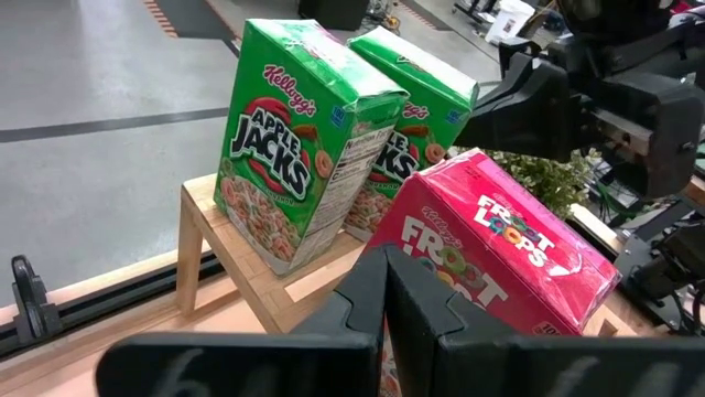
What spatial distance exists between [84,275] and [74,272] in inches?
1.15

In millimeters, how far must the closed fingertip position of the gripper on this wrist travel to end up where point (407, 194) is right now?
33

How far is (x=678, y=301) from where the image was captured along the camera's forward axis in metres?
0.612

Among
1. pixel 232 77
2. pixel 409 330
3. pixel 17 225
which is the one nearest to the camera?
pixel 409 330

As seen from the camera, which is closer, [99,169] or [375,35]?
[375,35]

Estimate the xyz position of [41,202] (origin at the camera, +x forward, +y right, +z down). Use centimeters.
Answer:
(126.9, -112.7, 0.3)

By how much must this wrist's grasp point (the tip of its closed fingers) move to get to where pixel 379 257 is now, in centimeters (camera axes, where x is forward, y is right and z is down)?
(-1.5, -0.4, -0.4)

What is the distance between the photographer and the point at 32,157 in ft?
4.523

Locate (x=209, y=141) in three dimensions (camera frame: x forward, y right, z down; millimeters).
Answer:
(1801, -733, -303)

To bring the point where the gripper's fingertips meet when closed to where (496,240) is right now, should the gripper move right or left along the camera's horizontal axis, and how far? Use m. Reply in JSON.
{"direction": "right", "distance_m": 0.036}

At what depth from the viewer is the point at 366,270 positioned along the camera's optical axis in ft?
0.280

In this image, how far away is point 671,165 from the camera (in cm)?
16.4

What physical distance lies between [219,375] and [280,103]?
0.147 meters

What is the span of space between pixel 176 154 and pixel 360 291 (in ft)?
5.932

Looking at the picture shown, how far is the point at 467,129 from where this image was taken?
0.782ft

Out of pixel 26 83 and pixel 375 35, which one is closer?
pixel 375 35

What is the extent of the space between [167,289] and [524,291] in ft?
1.124

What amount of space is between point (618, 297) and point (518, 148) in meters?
0.542

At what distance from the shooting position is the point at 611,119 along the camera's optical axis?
18.5 cm

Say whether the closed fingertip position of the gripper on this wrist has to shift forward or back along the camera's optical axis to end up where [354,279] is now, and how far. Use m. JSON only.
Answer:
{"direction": "back", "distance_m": 0.030}

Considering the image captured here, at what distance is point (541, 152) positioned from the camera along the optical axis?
0.234 meters

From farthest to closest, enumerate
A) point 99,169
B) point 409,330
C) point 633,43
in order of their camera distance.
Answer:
1. point 99,169
2. point 633,43
3. point 409,330

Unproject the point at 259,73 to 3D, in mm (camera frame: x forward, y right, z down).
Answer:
(168, -45, -60)

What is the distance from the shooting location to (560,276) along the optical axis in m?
0.113

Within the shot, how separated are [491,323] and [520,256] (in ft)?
0.196

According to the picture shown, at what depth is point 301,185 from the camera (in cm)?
17.3

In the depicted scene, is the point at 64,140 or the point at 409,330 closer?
the point at 409,330
